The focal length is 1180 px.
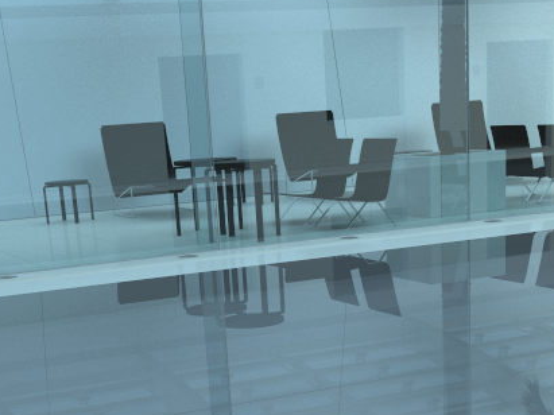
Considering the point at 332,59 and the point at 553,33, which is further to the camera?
the point at 553,33

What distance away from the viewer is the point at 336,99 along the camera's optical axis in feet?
39.1

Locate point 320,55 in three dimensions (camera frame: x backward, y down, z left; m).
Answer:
(-11.82, -1.38, -0.41)

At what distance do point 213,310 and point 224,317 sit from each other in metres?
0.32

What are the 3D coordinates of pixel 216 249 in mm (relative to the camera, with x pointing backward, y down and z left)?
(-11455, 402, 578)

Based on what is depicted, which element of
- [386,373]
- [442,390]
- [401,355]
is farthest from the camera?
[401,355]

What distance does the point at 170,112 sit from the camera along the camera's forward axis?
1120 cm

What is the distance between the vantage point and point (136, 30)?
11041 mm

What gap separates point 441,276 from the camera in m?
9.20

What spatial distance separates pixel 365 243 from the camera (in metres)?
11.5

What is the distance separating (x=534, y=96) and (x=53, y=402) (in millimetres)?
8317

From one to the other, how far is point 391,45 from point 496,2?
4.18ft

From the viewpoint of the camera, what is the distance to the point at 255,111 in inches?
455

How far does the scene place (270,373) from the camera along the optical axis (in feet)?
20.2

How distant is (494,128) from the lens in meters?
12.7

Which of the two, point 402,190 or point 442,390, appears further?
point 402,190

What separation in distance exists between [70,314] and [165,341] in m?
1.47

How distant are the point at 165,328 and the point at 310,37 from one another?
4.80m

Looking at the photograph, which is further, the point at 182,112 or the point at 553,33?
the point at 553,33

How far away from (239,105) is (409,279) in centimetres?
306

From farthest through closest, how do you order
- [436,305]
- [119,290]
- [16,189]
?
[16,189] → [119,290] → [436,305]

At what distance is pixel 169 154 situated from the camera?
11213 mm

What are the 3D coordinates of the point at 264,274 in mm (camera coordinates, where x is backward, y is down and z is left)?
(-9953, 547, 100)
